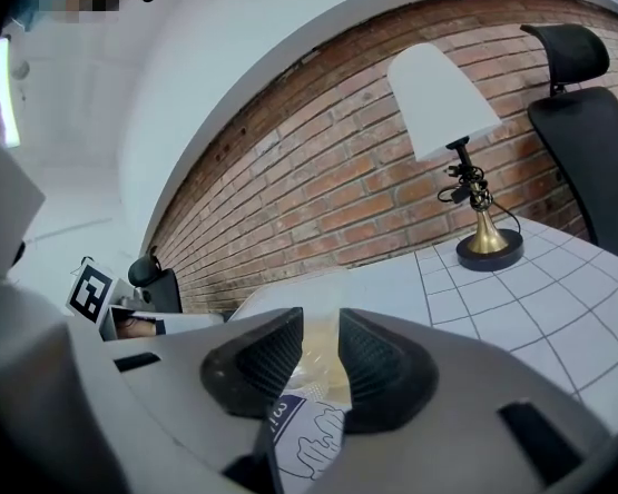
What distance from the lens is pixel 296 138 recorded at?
475 millimetres

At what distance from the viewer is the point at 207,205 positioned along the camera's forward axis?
796mm

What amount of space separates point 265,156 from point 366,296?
0.555 metres

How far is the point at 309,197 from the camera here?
0.523 metres

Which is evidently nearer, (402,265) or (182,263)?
(402,265)

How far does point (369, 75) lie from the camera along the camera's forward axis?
0.310m

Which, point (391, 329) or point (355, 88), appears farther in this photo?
point (355, 88)

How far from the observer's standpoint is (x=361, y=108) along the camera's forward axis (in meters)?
0.361

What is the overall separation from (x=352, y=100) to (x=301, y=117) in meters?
0.169

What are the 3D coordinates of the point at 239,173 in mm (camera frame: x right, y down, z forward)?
(-288, -298, 628)

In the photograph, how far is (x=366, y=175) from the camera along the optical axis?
42.2cm

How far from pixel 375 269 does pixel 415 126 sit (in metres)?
0.341

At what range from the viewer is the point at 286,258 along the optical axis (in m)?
0.648

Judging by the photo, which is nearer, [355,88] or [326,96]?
[355,88]

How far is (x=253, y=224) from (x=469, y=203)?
2.414ft

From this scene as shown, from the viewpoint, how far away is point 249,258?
75.1 centimetres

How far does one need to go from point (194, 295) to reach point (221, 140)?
48.15 inches

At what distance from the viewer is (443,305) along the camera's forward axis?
0.659ft

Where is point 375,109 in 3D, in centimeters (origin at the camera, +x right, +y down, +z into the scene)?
(17.6, -36.9, 34.5)

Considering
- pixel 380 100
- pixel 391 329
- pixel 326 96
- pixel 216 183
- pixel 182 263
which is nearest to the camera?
pixel 391 329

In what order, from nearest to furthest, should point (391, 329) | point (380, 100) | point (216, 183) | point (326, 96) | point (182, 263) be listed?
point (391, 329)
point (380, 100)
point (326, 96)
point (216, 183)
point (182, 263)

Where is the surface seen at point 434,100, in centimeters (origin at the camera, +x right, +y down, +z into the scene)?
(17.8, -20.6, 14.9)

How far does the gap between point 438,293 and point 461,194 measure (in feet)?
0.613
